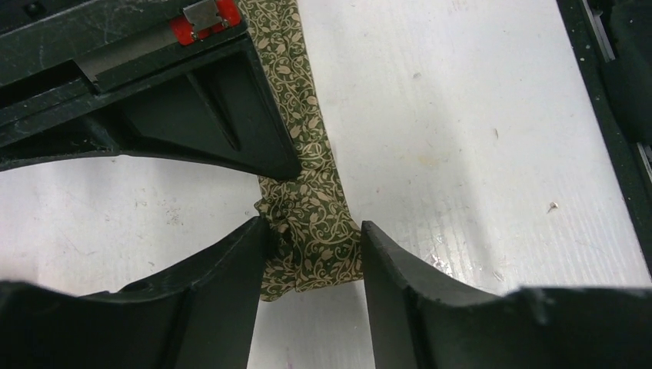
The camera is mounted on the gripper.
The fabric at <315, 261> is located 1.8 centimeters from the end effector's fingertips.
